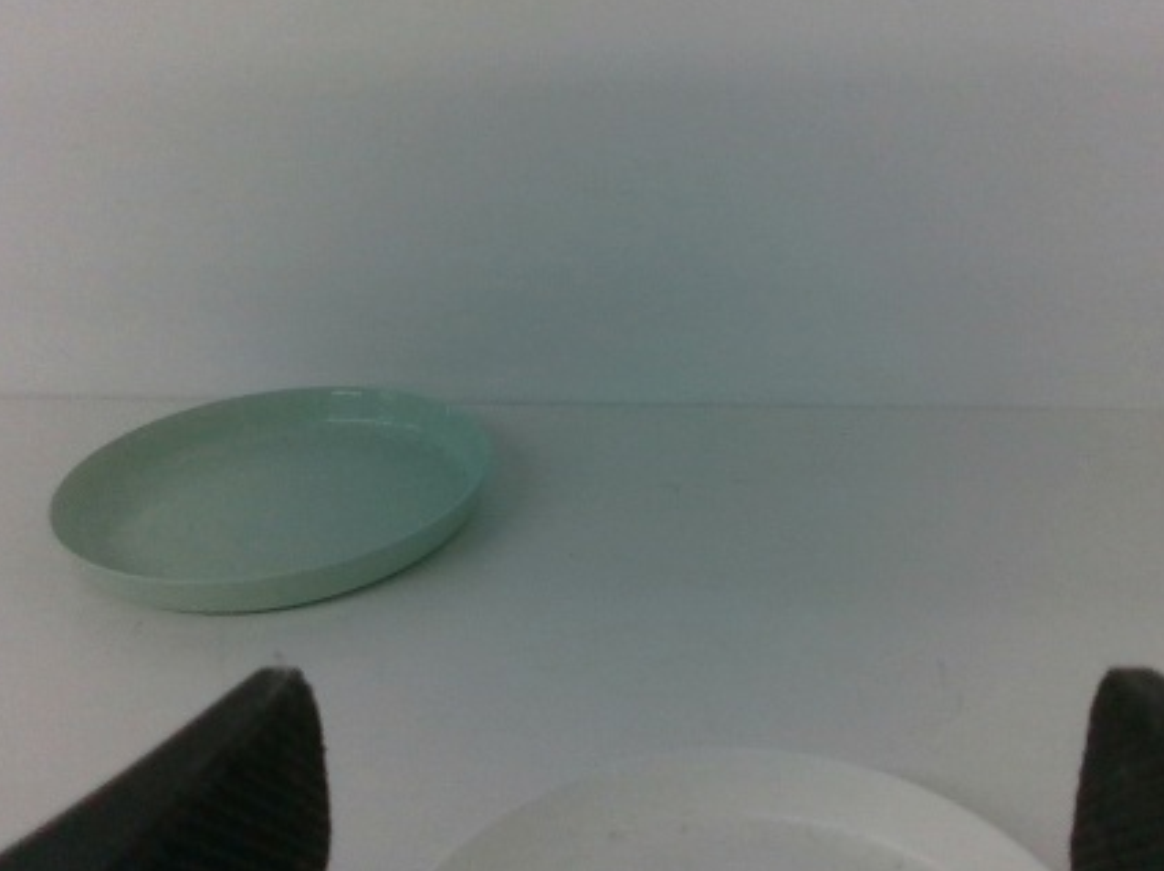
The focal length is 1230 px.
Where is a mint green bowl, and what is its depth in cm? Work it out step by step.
Position in the image: (275, 497)
Edges: (60, 542), (490, 456)
Size in the image = sqrt((490 - 60)**2 + (542 - 456)**2) = 439 px
True size ~ 18.5 cm
Depth = focal length * true size / size in the image = 1230 * 18.5 / 439 = 51.8 cm
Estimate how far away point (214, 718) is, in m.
0.103
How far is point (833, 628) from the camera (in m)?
0.470
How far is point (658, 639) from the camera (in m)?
0.464
